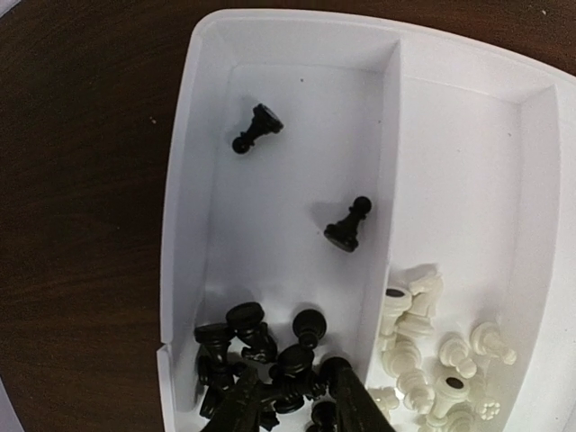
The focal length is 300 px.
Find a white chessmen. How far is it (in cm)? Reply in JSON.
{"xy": [487, 342], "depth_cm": 12.0}
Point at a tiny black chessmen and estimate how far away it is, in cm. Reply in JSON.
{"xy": [266, 123], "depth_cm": 12.6}
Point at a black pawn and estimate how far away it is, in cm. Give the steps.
Location: (340, 233)
Edges: (334, 244), (371, 207)
Size in the image = √((371 − 334)² + (244 − 207)²) = 52 px
Actual size ≈ 2.3 cm
Depth = focal length × actual size / size in the image = 300 × 2.3 / 52 = 13.3 cm
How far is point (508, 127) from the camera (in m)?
0.127
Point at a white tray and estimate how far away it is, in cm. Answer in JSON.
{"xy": [448, 128], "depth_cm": 13.0}
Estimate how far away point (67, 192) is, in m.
0.150
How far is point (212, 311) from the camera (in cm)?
14.1
